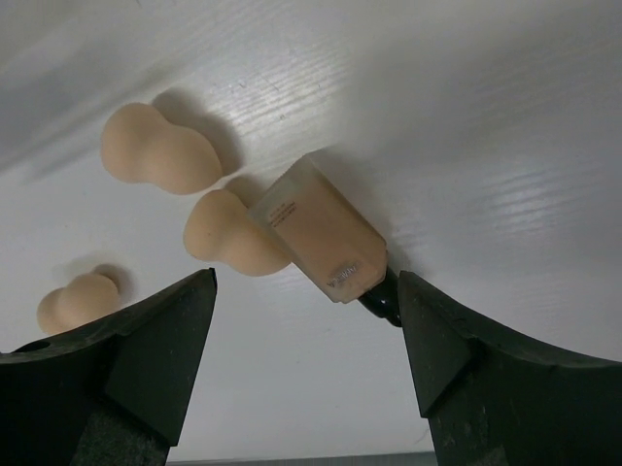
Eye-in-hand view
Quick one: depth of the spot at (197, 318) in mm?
129 millimetres.
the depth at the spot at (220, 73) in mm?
186 millimetres.
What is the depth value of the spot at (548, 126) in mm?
164 millimetres.
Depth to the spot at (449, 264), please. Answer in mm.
204 millimetres.
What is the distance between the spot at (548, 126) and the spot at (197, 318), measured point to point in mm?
163 millimetres.
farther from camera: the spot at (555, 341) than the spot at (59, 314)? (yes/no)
No.
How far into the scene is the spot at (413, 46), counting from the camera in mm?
162 millimetres.
